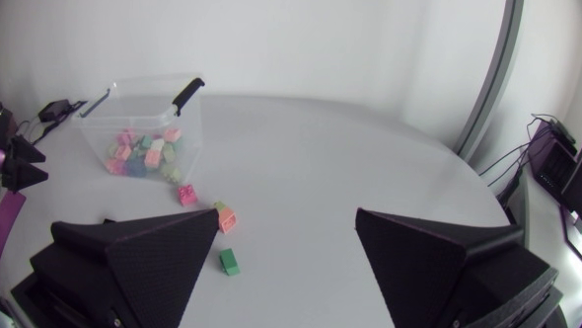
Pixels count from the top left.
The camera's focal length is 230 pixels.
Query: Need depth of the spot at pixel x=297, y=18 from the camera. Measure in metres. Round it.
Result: Relative to the camera, the spot at pixel x=297, y=18 sits at a depth of 0.55 metres.
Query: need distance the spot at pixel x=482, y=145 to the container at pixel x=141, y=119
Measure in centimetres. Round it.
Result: The 3D distance between the spot at pixel x=482, y=145 and the container at pixel x=141, y=119 comes to 132 centimetres.
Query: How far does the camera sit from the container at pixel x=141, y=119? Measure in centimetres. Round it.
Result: The camera is separated from the container at pixel x=141, y=119 by 29 centimetres.
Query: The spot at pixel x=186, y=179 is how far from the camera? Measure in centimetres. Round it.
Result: Relative to the camera, the spot at pixel x=186, y=179 sits at a depth of 44 centimetres.
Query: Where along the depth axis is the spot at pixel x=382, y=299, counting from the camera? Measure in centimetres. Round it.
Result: The estimated depth of the spot at pixel x=382, y=299 from the camera is 28 centimetres.
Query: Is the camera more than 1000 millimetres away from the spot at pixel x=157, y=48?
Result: no
